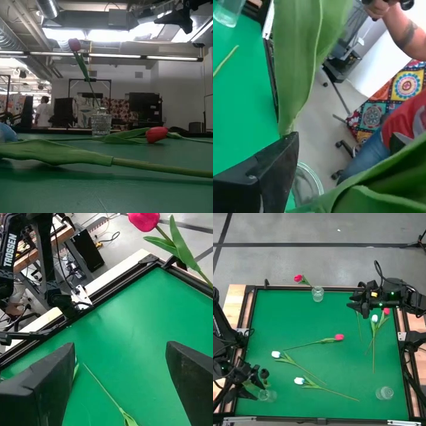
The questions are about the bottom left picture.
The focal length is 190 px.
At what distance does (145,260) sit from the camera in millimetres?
765

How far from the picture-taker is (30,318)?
9.673 feet

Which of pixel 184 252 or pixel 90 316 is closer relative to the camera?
pixel 184 252

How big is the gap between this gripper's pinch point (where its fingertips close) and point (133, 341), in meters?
0.446

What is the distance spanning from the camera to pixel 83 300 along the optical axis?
0.759 m

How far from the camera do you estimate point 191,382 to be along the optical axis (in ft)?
0.272

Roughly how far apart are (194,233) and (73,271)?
1.658m

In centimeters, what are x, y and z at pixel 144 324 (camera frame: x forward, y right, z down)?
(57.3, 11.1, 1.3)

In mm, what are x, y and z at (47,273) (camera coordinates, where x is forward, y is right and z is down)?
(614, -193, -151)

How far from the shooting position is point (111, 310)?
0.688 meters

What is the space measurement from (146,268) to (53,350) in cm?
46.4

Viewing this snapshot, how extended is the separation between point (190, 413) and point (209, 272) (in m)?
2.117

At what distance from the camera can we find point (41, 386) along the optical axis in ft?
0.208

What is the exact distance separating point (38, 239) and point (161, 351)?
47.6 cm

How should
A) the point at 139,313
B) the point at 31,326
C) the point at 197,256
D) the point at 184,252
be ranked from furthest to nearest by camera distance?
the point at 197,256, the point at 31,326, the point at 139,313, the point at 184,252

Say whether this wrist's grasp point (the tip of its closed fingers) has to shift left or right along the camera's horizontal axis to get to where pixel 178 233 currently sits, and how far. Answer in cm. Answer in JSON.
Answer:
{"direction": "right", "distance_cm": 10.9}

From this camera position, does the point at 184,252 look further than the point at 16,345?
No

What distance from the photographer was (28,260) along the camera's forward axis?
6.276 feet

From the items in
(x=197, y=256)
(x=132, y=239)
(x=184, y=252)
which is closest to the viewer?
(x=184, y=252)

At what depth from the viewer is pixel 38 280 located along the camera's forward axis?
95.98 inches

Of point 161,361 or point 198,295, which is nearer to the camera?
point 161,361

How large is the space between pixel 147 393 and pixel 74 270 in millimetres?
2421

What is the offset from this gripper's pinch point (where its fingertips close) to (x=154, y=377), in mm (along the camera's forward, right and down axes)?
(338, 105, 115)

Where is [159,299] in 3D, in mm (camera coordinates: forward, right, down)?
(613, 167, -65)

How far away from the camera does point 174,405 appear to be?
389 millimetres

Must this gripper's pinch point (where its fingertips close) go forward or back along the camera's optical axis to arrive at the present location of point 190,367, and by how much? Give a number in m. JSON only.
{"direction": "back", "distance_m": 0.027}

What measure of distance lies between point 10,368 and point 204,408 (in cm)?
78.3
